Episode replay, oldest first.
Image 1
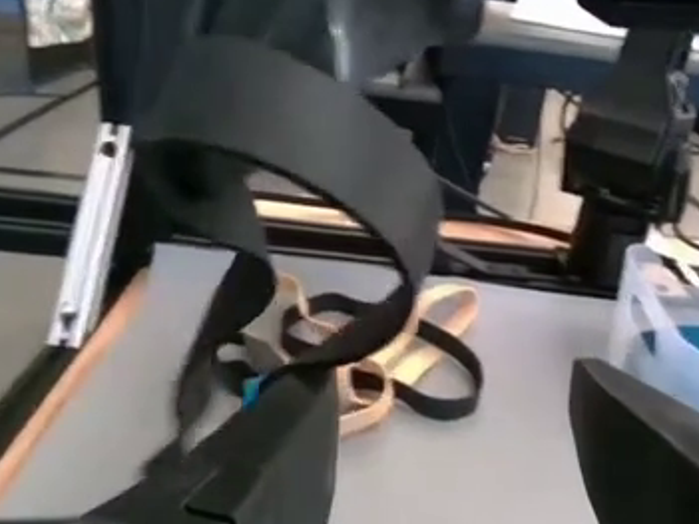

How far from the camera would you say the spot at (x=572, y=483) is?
about 33.1 centimetres
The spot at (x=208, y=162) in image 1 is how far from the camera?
about 9.1 centimetres
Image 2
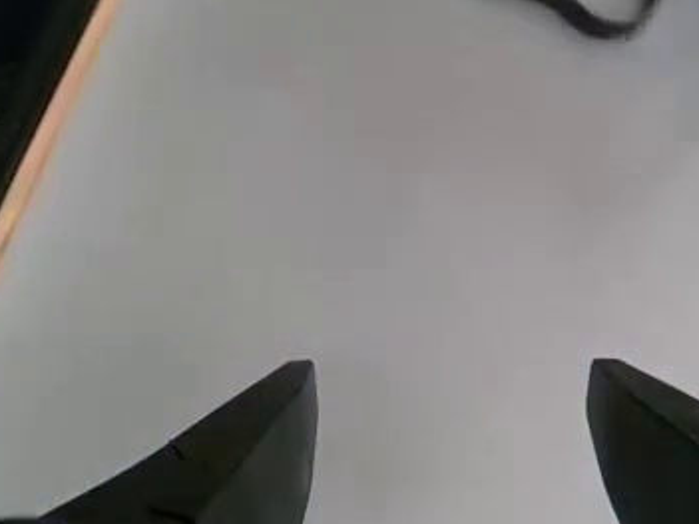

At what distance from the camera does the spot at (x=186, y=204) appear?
about 30.2 centimetres
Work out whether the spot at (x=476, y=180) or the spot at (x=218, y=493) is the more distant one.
the spot at (x=476, y=180)
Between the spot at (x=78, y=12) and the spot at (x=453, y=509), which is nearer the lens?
the spot at (x=453, y=509)
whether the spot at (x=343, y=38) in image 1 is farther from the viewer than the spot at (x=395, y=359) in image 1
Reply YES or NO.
NO
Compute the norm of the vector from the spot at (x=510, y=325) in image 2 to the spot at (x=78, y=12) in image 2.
about 25.3 centimetres
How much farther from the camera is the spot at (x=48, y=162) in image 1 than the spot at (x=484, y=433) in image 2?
261.2 centimetres
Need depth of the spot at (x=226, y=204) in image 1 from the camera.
about 9.6 centimetres
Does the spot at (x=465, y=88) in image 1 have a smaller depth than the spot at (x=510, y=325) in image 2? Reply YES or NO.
NO
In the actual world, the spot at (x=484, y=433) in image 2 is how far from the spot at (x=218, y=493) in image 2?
about 23.0 centimetres
